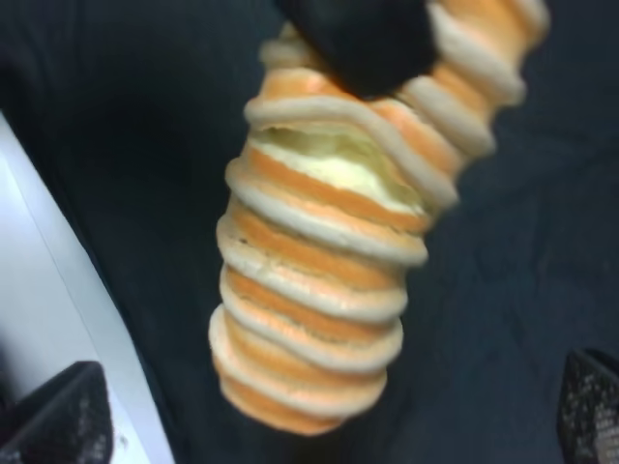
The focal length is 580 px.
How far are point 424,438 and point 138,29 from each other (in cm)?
32.4

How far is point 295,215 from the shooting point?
0.16m

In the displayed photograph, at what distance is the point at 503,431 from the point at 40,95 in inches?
14.64

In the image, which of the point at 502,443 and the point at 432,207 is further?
the point at 502,443

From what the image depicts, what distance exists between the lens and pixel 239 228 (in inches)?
7.05

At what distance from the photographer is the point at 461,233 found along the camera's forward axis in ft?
1.23

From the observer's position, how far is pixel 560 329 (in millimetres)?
378

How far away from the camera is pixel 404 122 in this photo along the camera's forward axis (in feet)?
0.51

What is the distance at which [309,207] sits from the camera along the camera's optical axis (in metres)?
0.16

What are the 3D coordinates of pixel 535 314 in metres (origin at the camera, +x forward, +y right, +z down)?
(0.378, 0.147, 0.051)

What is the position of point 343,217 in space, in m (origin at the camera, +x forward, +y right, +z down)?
(0.162, 0.010, -0.005)

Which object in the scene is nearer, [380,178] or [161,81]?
[380,178]

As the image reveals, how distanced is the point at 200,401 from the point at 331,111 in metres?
0.28

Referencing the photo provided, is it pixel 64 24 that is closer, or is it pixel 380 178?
pixel 380 178

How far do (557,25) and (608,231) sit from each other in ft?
0.44

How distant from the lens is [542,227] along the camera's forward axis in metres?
0.38

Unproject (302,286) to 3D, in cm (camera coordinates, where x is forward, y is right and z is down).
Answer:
(16.9, -0.1, 1.5)

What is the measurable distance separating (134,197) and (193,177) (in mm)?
41

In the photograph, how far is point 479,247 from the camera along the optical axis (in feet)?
1.23

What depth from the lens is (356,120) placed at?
15.4 cm

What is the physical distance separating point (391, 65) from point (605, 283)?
29.7 centimetres
